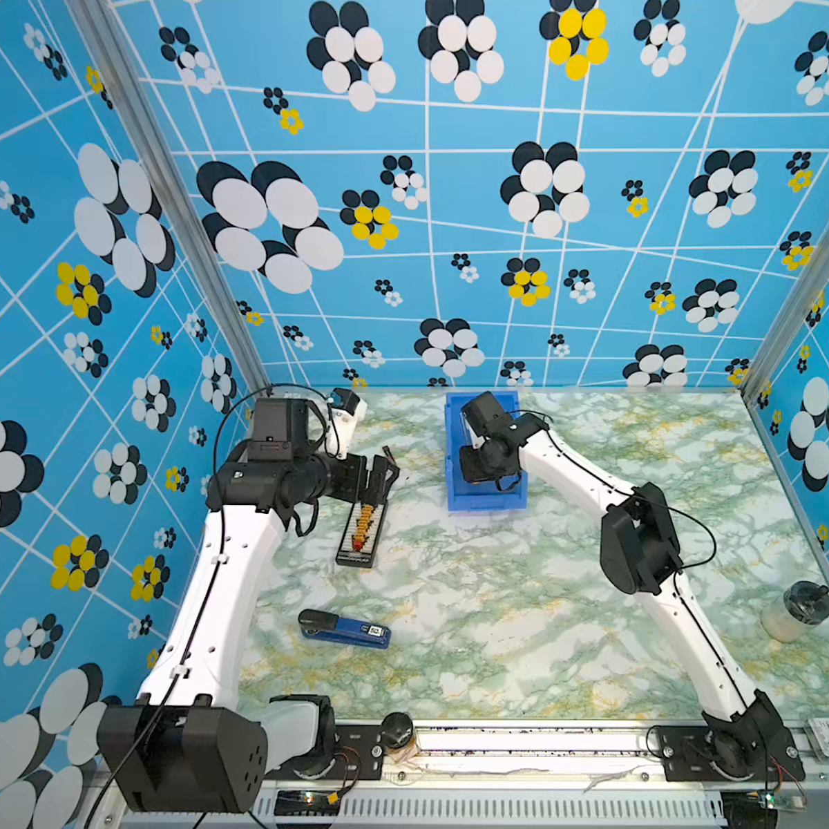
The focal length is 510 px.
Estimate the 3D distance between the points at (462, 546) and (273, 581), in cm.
35.1
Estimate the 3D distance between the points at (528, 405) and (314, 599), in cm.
62.2
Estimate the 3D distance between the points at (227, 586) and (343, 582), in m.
0.49
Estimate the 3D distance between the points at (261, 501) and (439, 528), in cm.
52.2
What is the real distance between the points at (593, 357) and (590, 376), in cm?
5.5
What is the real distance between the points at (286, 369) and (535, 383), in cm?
60.8
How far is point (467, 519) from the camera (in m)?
1.01
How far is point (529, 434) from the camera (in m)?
0.77
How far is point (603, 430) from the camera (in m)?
1.15
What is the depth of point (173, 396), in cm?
91.2
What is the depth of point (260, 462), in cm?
57.1
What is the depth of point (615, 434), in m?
1.14
